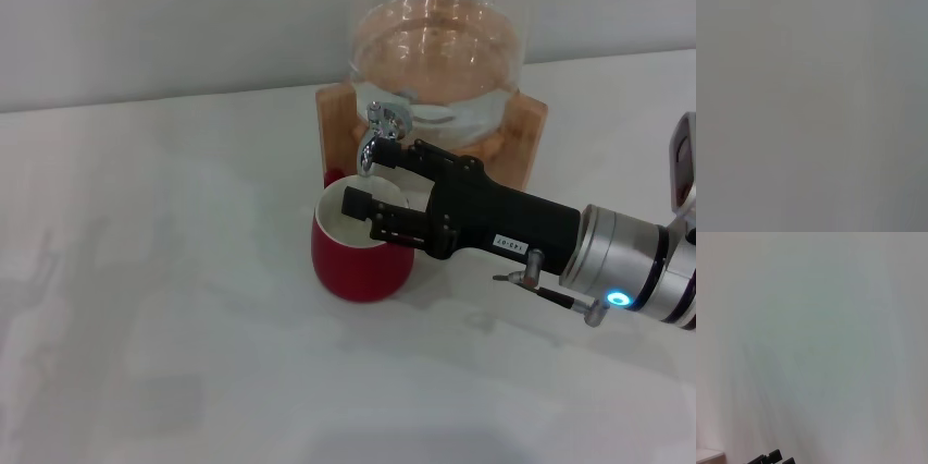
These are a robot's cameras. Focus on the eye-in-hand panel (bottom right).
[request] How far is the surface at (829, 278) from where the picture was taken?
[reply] Approximately 43.0 cm.
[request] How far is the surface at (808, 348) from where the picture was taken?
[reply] Approximately 49.3 cm.
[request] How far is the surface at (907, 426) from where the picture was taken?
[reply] Approximately 35.3 cm.
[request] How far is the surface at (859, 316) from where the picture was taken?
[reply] Approximately 39.1 cm.
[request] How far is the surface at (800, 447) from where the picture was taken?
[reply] Approximately 56.6 cm.
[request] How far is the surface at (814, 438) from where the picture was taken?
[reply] Approximately 52.1 cm.
